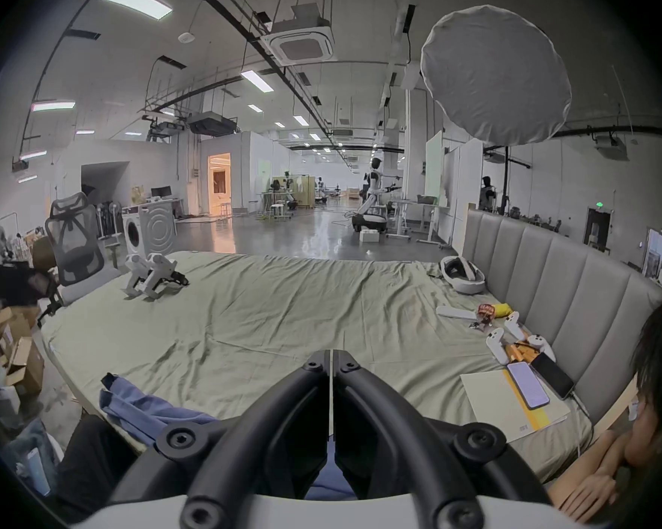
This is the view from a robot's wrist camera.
depth from camera for pixel (282, 100)
(Unit: m) Number only.
5.96
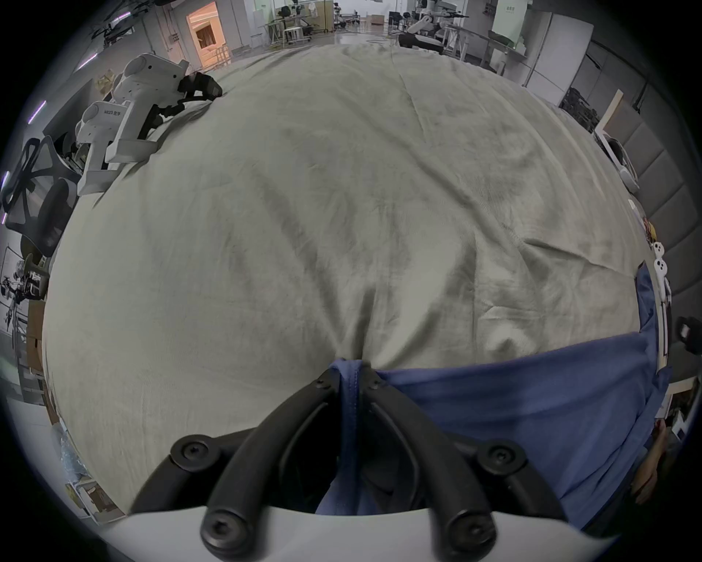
depth from camera for pixel (180, 272)
(Unit: m) Number only.
0.11
